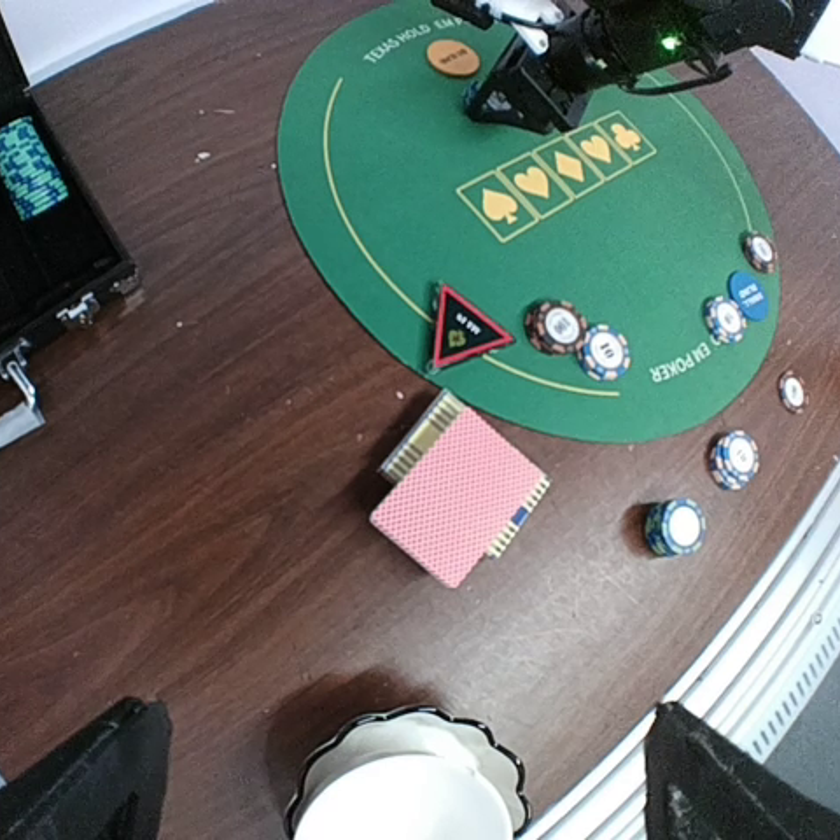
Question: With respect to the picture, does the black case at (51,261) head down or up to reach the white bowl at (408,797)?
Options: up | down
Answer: down

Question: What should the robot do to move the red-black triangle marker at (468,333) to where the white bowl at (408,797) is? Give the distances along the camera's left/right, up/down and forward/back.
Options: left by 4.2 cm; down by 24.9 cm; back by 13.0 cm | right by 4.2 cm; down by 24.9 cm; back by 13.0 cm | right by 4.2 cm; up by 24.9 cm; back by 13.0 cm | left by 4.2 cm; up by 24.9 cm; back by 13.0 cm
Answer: left by 4.2 cm; down by 24.9 cm; back by 13.0 cm

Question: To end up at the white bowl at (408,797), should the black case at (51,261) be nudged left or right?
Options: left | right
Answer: right

